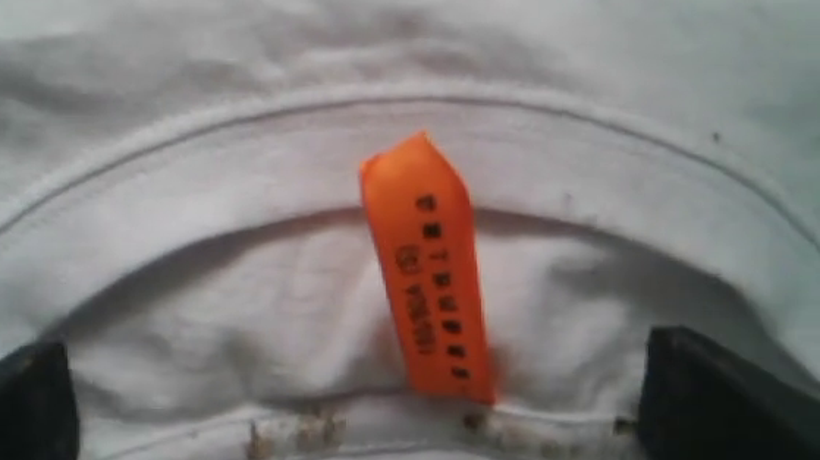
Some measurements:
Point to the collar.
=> (323, 434)
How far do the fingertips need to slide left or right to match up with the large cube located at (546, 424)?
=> The camera can't see the large cube from here.
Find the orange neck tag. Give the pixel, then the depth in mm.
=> (432, 274), 104 millimetres
